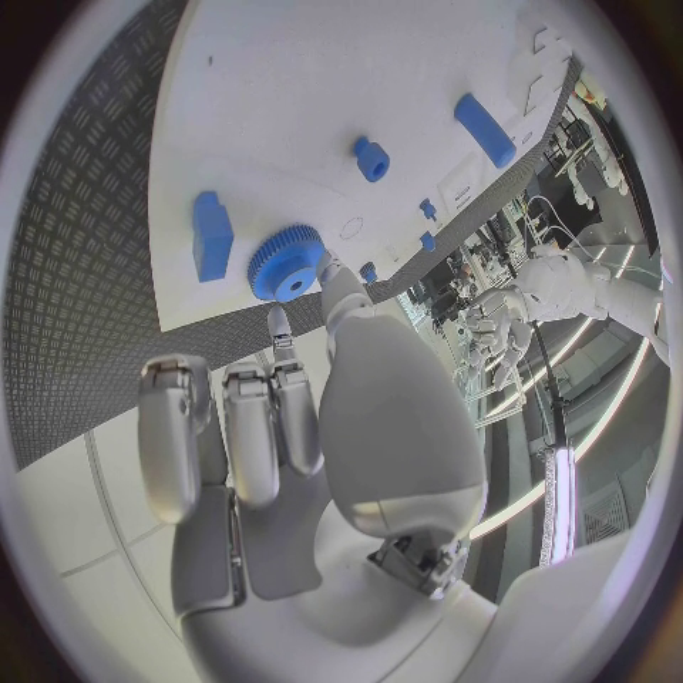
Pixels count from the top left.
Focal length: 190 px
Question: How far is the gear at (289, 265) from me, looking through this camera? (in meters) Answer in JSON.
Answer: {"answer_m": 0.117}

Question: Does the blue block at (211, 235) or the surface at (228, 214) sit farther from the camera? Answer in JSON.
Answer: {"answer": "surface at (228, 214)"}

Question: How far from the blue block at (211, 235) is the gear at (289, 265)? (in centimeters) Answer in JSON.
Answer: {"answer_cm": 6.4}

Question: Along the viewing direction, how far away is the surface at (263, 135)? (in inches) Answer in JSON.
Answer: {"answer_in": 2.1}

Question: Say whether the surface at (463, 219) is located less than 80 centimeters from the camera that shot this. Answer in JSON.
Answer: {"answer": true}

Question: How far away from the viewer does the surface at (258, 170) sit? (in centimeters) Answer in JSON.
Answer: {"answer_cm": 6.7}

